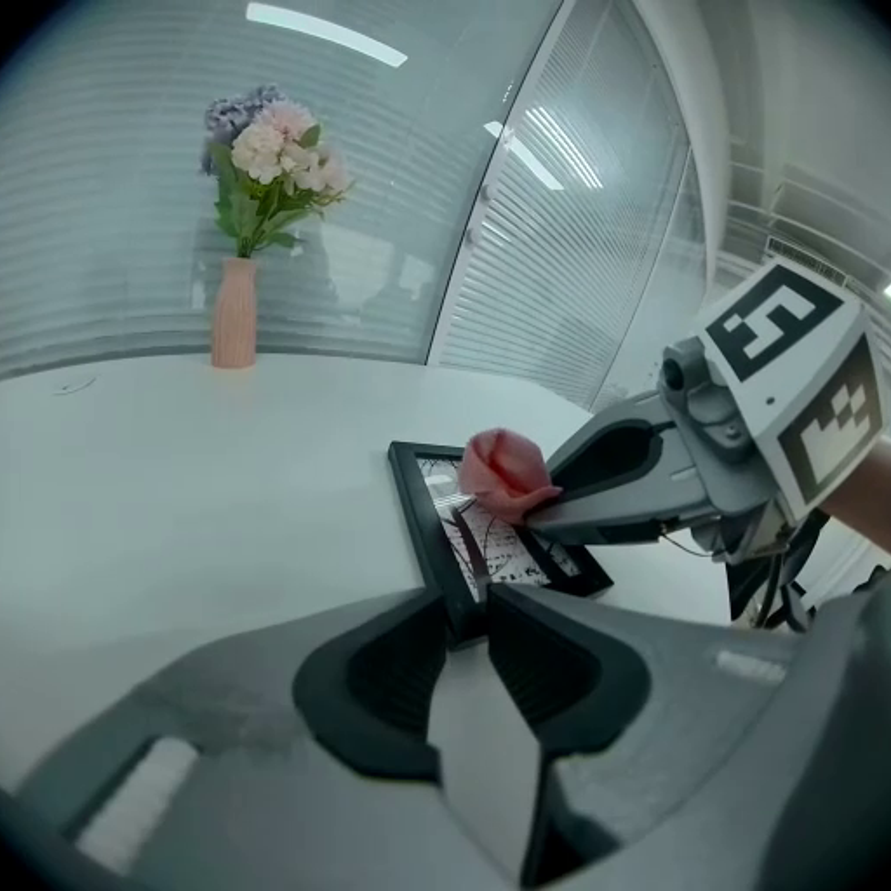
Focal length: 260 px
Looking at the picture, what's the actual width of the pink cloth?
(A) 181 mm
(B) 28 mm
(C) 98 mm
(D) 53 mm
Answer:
(D) 53 mm
